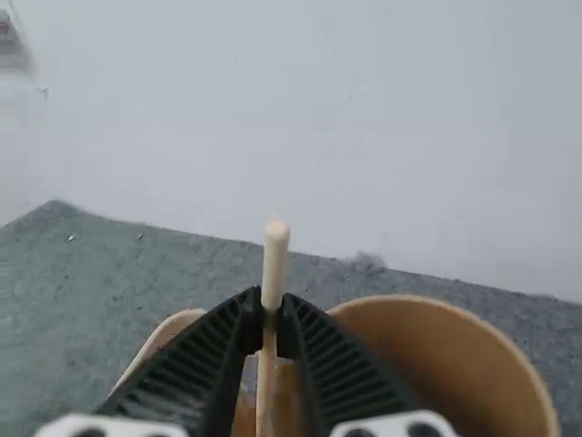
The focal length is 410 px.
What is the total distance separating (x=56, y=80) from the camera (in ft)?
1.476

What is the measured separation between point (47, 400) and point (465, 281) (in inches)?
15.73

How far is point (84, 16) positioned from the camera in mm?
385

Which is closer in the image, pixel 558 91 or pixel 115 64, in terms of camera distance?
pixel 558 91

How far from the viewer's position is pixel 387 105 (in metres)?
0.346

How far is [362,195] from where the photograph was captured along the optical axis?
41.2 cm

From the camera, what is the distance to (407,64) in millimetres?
321

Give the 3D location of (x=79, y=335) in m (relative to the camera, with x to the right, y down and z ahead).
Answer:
(-0.210, 0.111, 0.393)

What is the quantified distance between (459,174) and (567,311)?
0.502 feet

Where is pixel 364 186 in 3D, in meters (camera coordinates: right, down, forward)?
(0.064, -0.033, 0.405)

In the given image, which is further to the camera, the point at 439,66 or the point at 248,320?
the point at 439,66

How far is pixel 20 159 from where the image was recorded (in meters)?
0.568

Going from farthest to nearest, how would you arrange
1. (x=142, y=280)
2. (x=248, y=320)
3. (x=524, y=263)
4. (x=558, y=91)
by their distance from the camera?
(x=142, y=280) → (x=524, y=263) → (x=558, y=91) → (x=248, y=320)

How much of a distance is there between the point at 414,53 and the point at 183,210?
0.331m

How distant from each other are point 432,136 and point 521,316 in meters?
0.177

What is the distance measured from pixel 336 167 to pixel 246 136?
9.6cm

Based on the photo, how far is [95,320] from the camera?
40.6 cm

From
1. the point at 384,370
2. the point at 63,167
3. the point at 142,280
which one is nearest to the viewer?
the point at 384,370

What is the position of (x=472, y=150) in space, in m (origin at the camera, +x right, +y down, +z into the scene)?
(0.145, -0.058, 0.345)

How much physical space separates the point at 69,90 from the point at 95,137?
58mm

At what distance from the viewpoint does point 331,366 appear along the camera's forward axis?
90 millimetres

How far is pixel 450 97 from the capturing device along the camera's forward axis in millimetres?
326

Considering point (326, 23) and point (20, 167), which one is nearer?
point (326, 23)
